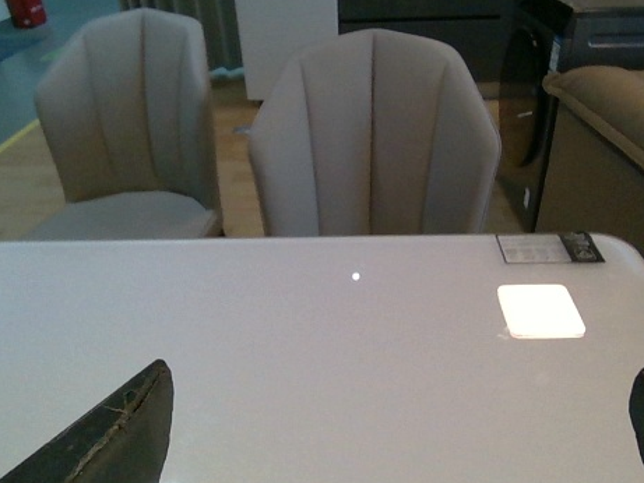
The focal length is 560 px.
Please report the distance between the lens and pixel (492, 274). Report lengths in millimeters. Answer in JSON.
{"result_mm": 733}
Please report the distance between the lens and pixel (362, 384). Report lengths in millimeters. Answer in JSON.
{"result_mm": 574}
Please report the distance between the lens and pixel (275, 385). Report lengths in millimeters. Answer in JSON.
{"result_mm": 578}
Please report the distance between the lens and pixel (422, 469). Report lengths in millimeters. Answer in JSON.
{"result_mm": 479}
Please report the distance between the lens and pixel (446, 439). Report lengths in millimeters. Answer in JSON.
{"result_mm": 508}
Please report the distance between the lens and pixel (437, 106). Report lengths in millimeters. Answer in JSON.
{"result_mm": 998}
